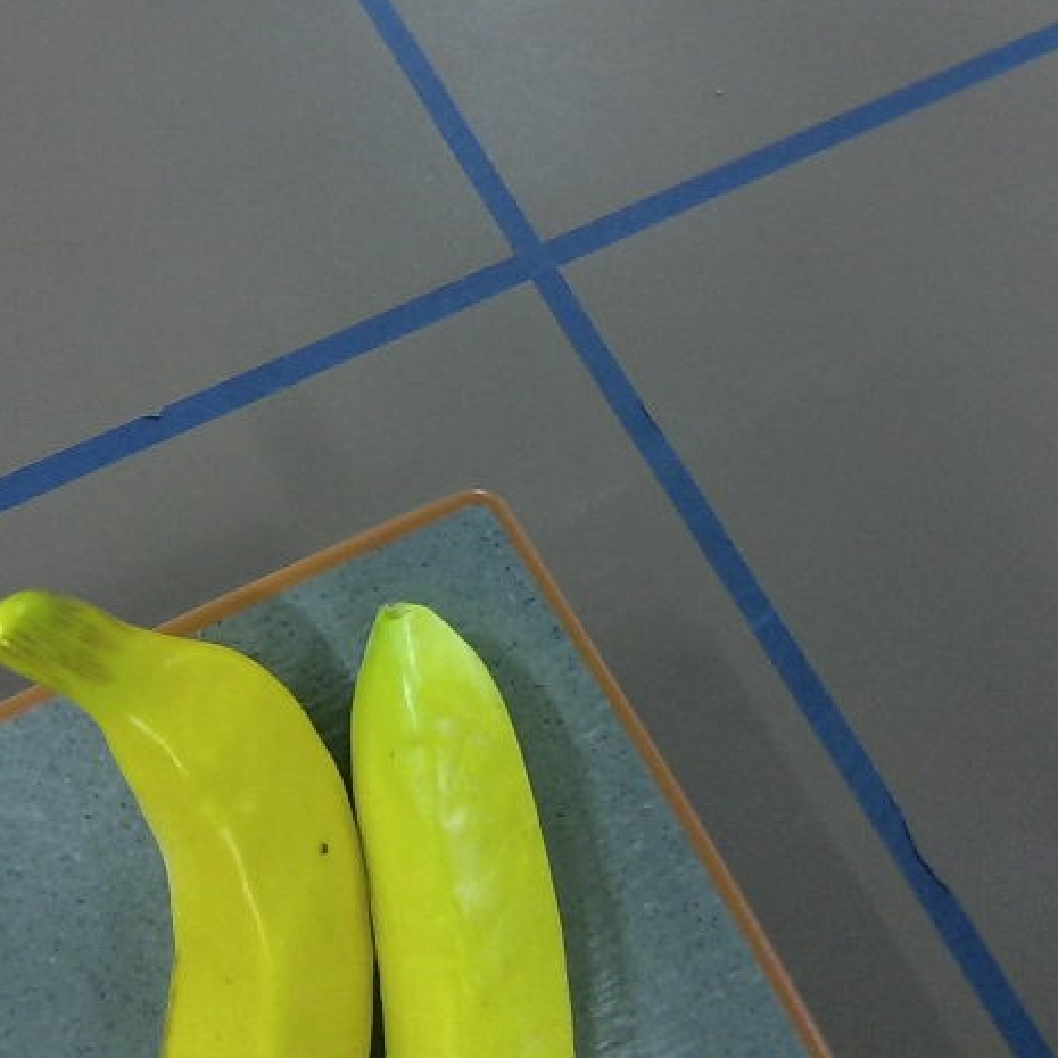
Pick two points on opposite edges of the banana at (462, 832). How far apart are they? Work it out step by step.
True size ≈ 3.6 cm
Endpoints: (365, 845), (538, 823)
Size in the image = √((538 - 365)² + (845 - 823)²) = 174 px
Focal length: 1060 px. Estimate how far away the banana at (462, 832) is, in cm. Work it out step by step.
Depth = focal length × true size / size in the image = 1060 × 3.6 / 174 = 21.9 cm
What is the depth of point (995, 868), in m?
0.31
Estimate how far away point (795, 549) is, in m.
0.33
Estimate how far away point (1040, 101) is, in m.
0.40
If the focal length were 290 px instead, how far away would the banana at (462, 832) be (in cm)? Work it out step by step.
Depth = focal length × true size / size in the image = 290 × 3.6 / 174 = 6.0 cm
